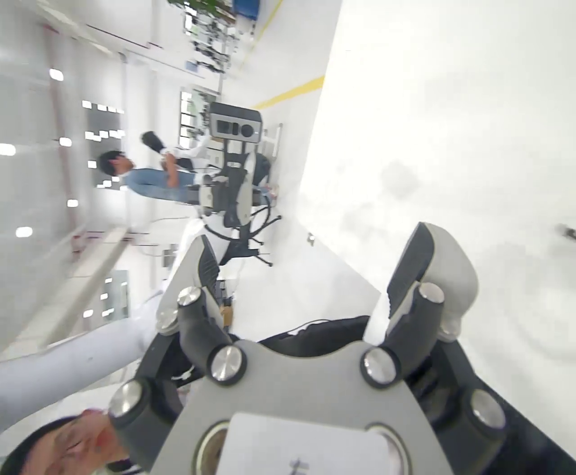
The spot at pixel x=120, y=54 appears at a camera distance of 4.7 m.
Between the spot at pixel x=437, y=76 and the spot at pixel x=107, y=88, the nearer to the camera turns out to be the spot at pixel x=437, y=76.
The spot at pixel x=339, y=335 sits 0.8 m from the camera.
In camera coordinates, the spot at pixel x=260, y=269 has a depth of 3.1 m.
